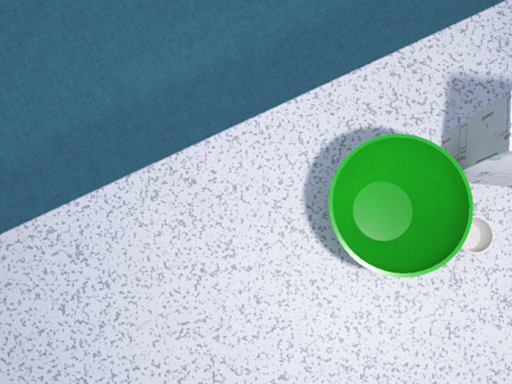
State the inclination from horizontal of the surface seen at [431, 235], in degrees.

59

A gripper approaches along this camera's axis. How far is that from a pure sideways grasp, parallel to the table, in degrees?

82

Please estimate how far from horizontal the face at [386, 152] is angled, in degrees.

66

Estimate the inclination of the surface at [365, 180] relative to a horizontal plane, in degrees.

49

